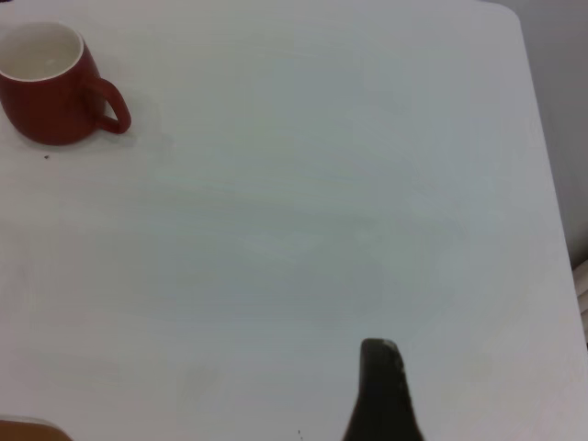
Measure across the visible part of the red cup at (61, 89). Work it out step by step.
True size ≈ 10.7 cm
Edge pixels: (47, 22), (72, 142)
Apparent size = sqrt((72 - 47)^2 + (142 - 22)^2) = 123 px
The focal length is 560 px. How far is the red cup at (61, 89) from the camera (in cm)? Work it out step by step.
Depth = focal length * true size / apparent size = 560 * 10.7 / 123 = 48.7 cm
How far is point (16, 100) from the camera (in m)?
0.484
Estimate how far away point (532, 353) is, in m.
0.475
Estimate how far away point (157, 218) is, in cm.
51.2
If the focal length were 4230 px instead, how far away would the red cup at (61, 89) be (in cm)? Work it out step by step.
Depth = focal length * true size / apparent size = 4230 * 10.7 / 123 = 368.0 cm
